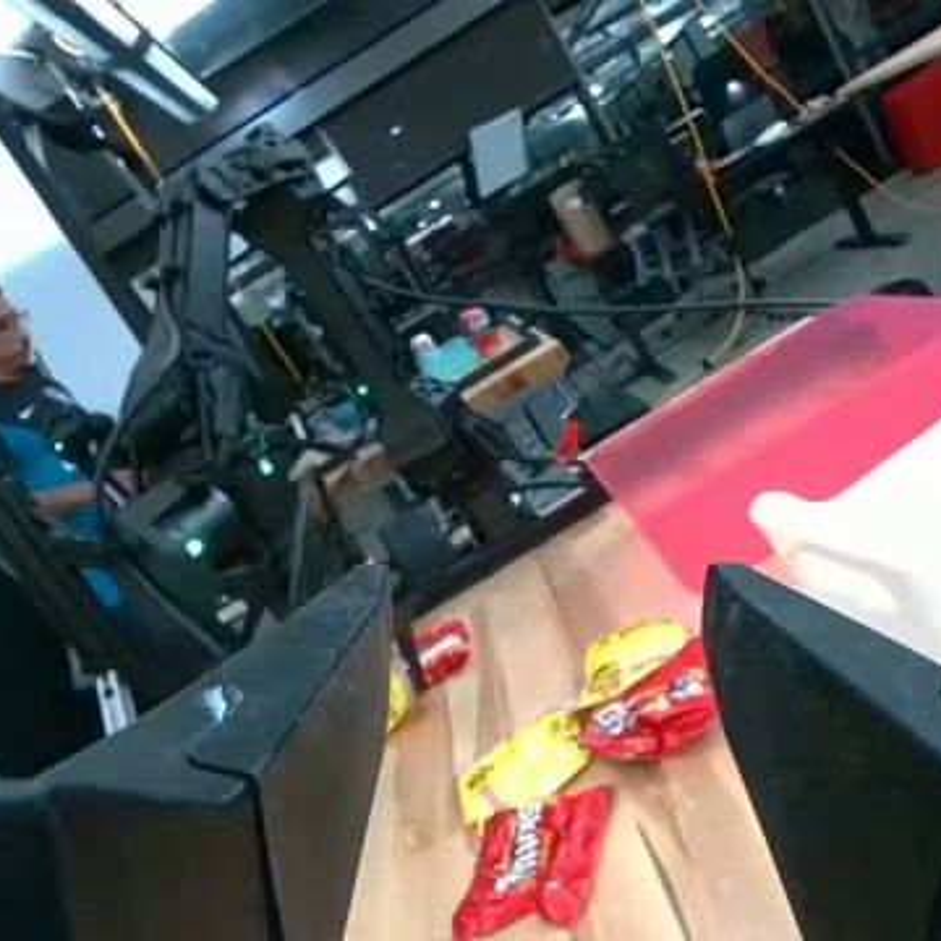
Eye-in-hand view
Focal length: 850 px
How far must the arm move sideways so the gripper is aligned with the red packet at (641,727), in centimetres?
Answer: Right: 6.3 cm
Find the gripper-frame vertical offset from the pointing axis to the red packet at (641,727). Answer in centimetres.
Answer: Down: 20.9 cm
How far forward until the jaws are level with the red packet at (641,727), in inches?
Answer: About 9.7 in
